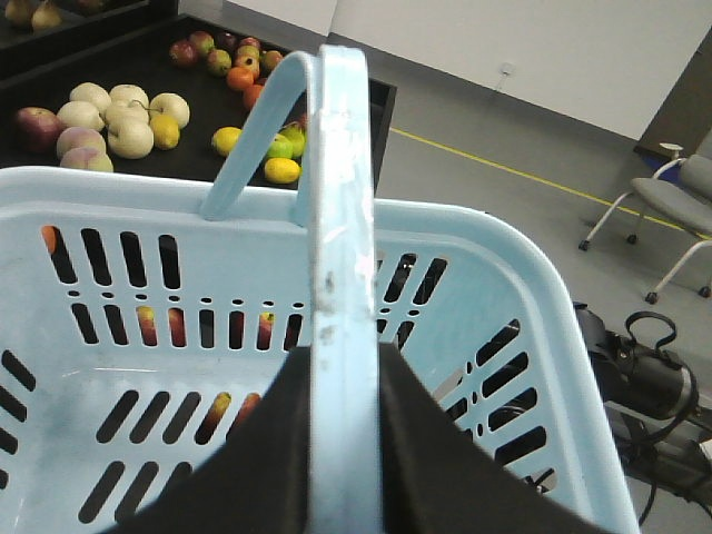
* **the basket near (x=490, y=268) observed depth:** 26.7cm
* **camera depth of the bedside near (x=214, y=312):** bedside not found
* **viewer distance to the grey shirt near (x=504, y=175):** not in view
